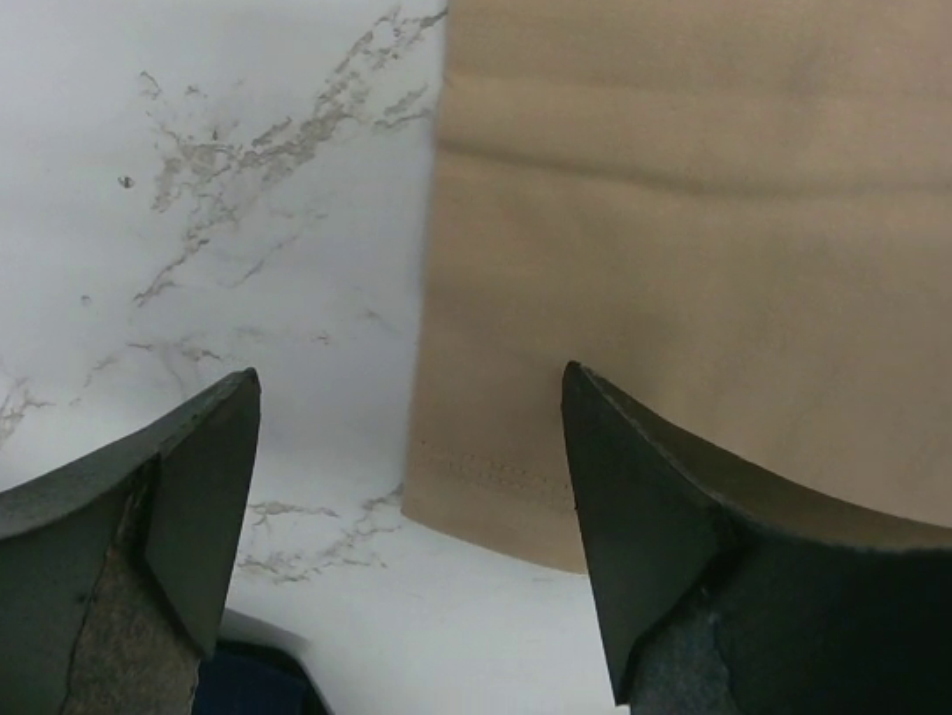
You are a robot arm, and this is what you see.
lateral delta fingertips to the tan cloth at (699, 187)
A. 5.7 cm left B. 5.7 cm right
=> B
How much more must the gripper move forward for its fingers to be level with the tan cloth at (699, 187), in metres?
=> 0.020 m
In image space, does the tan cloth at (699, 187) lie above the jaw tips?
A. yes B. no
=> A
